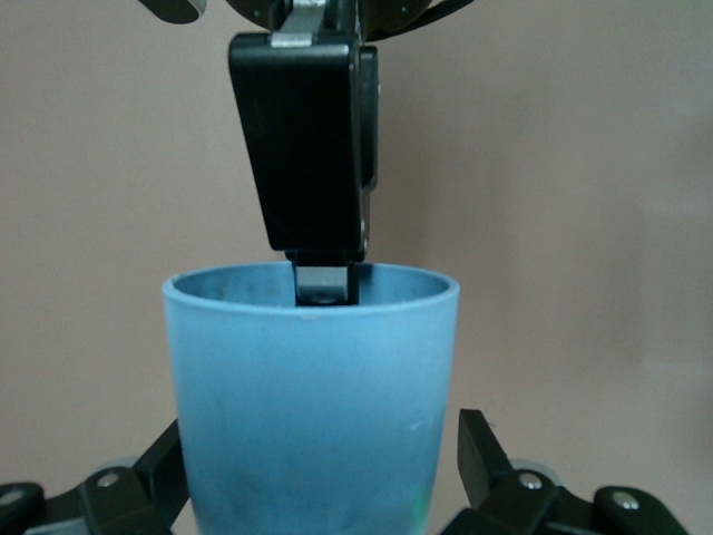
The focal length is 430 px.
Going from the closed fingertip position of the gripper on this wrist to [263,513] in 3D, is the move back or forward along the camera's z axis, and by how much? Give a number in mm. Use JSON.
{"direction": "back", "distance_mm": 60}

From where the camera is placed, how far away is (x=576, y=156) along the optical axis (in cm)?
45.8

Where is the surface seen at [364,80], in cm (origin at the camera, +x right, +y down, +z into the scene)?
(0.1, -5.6, 12.6)

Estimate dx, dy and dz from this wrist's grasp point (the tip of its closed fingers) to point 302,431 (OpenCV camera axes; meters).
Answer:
(-0.003, -0.026, -0.066)

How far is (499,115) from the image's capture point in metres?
0.450

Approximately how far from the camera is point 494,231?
453 millimetres

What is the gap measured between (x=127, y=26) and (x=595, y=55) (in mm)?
482

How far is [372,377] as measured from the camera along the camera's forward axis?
10.0cm

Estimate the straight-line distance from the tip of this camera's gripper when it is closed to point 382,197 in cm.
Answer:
31.3

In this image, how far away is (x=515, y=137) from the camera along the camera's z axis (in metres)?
0.452

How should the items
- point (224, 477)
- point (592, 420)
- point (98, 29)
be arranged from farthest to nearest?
1. point (592, 420)
2. point (98, 29)
3. point (224, 477)

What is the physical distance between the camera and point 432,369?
0.408 ft

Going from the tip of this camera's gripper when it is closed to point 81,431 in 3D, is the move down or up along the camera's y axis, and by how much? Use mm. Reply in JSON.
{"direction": "down", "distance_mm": 95}

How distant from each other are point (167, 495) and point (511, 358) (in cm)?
40.0

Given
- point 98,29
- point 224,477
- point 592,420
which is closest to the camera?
point 224,477

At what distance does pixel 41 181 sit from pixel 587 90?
56.4cm

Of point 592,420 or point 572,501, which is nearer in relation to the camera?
point 572,501

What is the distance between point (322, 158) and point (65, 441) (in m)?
0.462

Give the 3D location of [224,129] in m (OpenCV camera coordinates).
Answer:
(-0.136, -0.142, 0.430)

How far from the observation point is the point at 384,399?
10.3 cm

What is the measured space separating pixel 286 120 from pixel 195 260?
359 millimetres

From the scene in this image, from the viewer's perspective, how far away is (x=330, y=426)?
0.326ft

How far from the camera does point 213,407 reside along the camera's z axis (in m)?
0.101

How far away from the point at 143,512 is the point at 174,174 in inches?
15.55

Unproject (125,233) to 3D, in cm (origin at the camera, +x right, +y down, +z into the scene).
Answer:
(-23.1, -3.8, 42.3)

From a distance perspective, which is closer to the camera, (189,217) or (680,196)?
(189,217)

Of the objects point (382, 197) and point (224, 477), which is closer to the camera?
point (224, 477)
